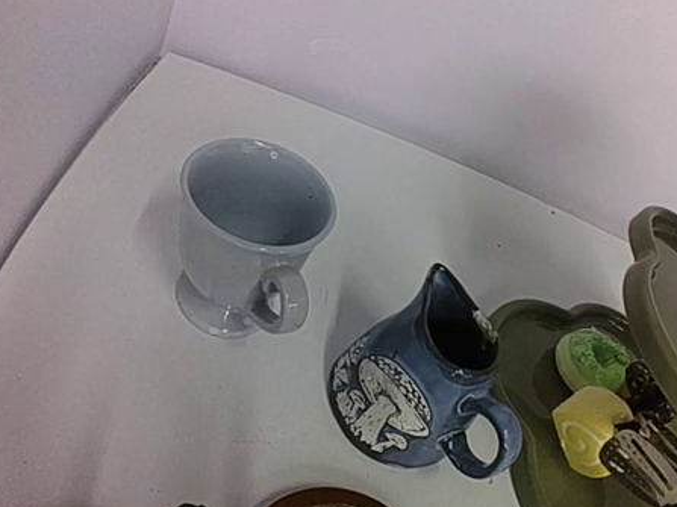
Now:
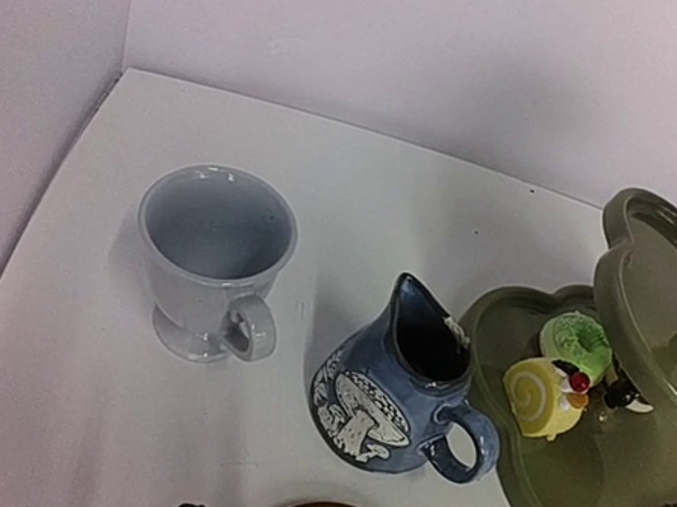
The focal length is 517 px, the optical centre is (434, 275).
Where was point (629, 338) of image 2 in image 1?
[656, 340]
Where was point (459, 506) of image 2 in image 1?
[471, 506]
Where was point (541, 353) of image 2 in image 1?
[556, 366]
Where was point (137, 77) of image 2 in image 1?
[176, 62]
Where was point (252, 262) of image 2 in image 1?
[289, 234]
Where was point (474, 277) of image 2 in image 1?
[495, 287]
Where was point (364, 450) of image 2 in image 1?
[381, 439]
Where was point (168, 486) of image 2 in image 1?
[175, 459]
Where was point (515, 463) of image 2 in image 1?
[530, 469]
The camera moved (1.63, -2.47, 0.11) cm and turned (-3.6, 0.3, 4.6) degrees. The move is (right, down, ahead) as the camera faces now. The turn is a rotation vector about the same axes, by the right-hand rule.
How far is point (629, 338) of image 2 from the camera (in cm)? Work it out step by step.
Match in image 1: (656, 340)
Lens distortion: too large to triangulate
Depth: about 26.2 cm
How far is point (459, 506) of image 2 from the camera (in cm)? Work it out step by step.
Match in image 1: (471, 506)
Lens distortion: too large to triangulate
Depth: about 31.5 cm
